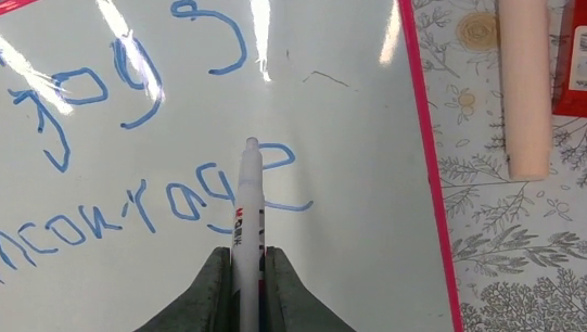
- Depth order question: does point 495,251 come after point 301,253 going away from the camera?
- yes
- Pick the nearer of point 454,147 and point 309,46. Reply in plain English.
- Measured from the camera, the closer of point 454,147 and point 309,46 is point 309,46.
- how far between point 557,206 and point 180,126
Reply in plain English.
- The direct distance between point 557,206 and point 180,126 works out to 29.3 cm.
- the depth at point 180,126? Reply in plain English.
- Relative to the camera, point 180,126 sits at a depth of 25.5 cm.
- depth from camera for point 557,206
Reply in plain English.
- From where the picture was taken, point 557,206 is about 37.4 cm away.
- How far does the camera sit from point 21,262? Reply in plain English.
- In this image, the depth of point 21,262 is roughly 30.3 cm.
